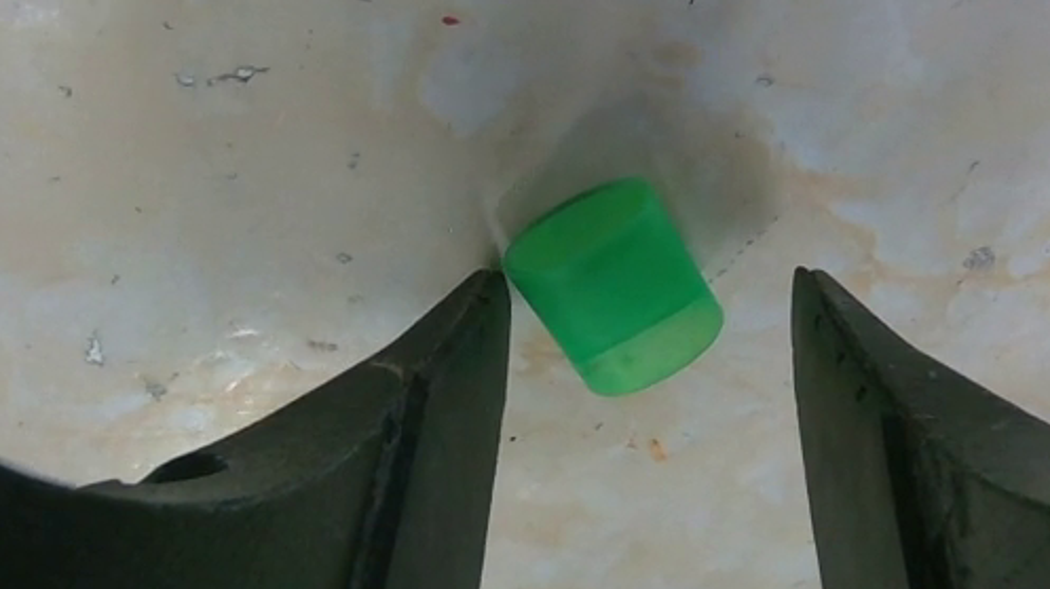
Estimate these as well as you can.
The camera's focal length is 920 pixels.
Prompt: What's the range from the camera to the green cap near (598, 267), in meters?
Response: 0.144 meters or so.

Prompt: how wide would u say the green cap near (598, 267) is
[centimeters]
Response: Maybe 2.6 centimeters.

